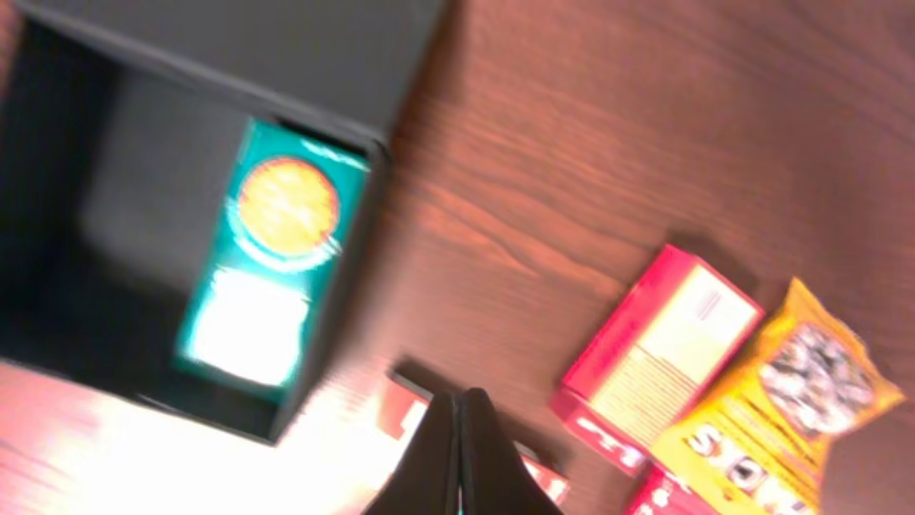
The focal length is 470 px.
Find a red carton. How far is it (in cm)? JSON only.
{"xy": [681, 322], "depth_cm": 29.5}
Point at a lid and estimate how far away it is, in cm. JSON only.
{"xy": [316, 57], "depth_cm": 24.8}
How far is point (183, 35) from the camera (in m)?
0.238
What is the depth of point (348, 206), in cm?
28.2
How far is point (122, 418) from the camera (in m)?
0.329
